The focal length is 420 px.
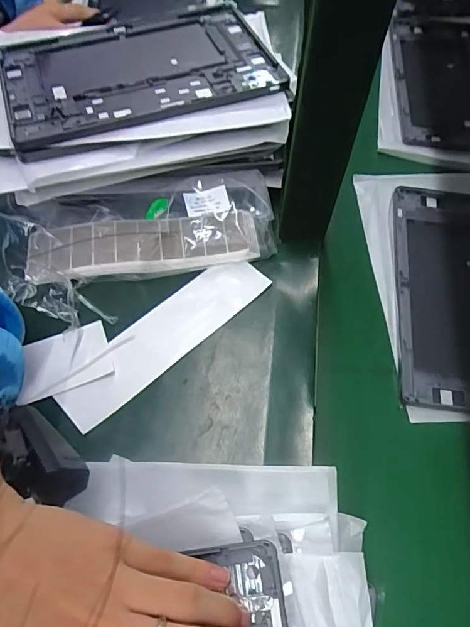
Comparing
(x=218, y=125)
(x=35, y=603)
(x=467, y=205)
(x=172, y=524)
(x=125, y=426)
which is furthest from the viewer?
(x=467, y=205)

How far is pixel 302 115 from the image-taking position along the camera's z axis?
326 mm

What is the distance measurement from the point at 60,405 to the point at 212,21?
1.345ft

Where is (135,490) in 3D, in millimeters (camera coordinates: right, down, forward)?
(-70, 125, 285)

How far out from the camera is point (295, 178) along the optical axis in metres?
0.38

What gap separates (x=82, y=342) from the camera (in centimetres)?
36.4

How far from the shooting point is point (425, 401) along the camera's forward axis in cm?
33.6

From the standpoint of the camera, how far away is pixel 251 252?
39.6 centimetres

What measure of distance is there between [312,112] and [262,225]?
0.09 m

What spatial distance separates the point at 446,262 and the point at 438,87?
0.28 metres

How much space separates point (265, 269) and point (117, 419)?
0.19 m

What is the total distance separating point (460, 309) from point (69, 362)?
0.35 metres

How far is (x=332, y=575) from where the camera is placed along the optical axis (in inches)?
9.46

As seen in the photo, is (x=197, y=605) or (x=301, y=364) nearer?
(x=197, y=605)

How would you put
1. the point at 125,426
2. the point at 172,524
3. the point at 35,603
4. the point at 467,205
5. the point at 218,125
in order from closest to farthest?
the point at 35,603 → the point at 172,524 → the point at 125,426 → the point at 218,125 → the point at 467,205

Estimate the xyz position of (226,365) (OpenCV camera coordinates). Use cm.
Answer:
(-0.8, 4.5, 35.3)

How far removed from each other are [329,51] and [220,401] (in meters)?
0.25

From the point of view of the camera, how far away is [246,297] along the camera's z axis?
1.259ft

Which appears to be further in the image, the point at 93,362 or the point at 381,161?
the point at 381,161

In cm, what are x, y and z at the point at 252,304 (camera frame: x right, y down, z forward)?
(1.6, -0.7, 38.1)

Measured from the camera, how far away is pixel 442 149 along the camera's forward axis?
49.9 centimetres

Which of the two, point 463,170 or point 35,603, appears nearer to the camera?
point 35,603

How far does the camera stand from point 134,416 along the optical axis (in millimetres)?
332
